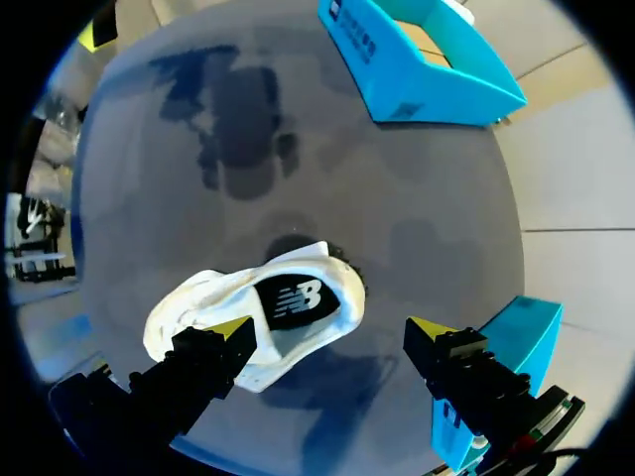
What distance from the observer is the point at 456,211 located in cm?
29.8

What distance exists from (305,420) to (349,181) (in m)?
0.383

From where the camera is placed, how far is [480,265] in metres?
0.312

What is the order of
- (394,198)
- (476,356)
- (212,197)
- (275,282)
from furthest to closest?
(394,198), (212,197), (275,282), (476,356)

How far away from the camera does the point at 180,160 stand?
0.220 metres

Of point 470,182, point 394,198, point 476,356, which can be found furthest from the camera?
point 470,182

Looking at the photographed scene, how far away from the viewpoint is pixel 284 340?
0.185 meters

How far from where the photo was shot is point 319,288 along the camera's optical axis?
0.212 meters

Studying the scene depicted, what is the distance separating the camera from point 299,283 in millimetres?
211

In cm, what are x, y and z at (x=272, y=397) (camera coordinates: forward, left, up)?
(24.5, 8.9, -23.2)

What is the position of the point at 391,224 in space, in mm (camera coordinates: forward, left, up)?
(275, -82, 26)

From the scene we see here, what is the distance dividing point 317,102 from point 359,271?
0.817ft

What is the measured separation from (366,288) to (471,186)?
0.266 meters

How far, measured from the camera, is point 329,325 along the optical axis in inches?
7.04

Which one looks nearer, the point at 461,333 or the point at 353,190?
the point at 461,333

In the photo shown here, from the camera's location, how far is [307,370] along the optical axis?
255mm

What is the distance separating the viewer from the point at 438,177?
0.291 metres

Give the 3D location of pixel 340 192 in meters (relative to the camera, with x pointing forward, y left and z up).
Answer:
(0.262, -0.012, 0.065)

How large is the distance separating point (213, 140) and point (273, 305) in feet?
0.762

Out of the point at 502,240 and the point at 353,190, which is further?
the point at 502,240

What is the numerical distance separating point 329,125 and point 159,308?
0.324 metres

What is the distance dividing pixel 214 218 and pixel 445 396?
27.7 cm

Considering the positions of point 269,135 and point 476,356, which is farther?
point 269,135
